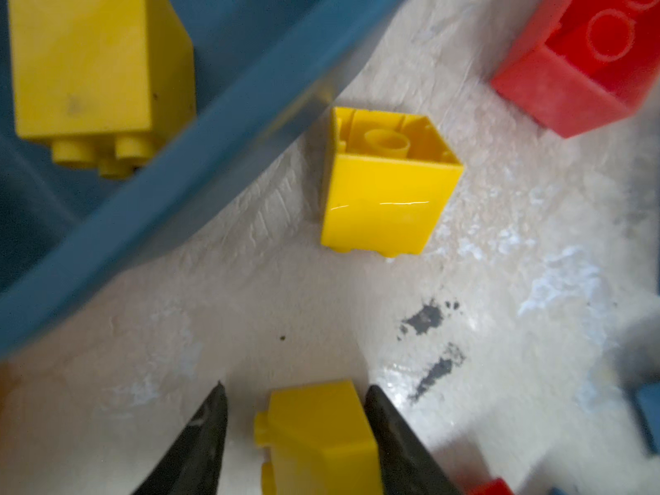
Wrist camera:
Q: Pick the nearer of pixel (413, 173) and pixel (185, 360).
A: pixel (413, 173)
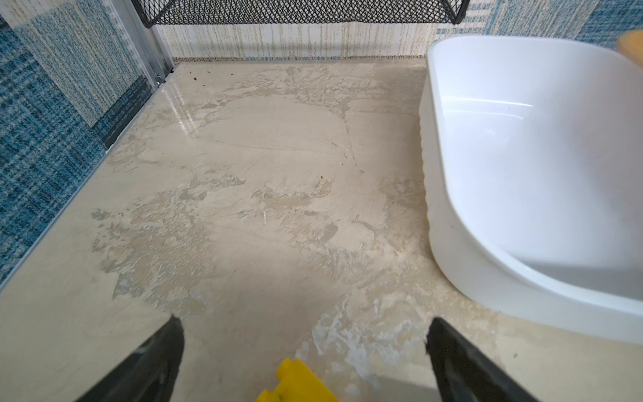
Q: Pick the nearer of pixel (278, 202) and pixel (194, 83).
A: pixel (278, 202)
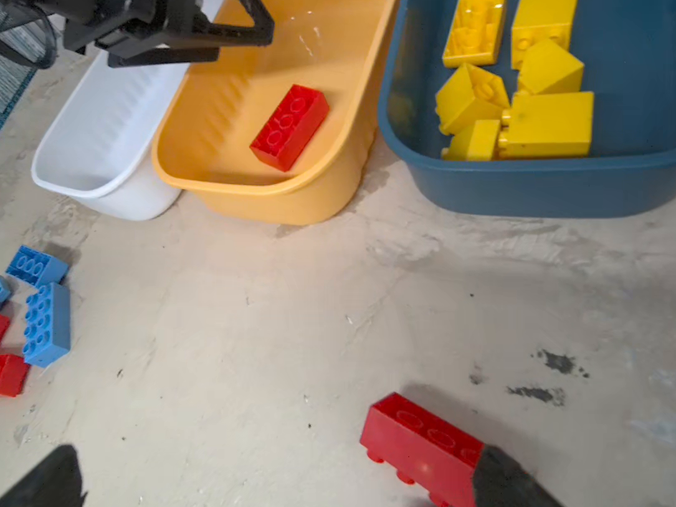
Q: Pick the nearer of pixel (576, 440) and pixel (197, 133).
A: pixel (576, 440)
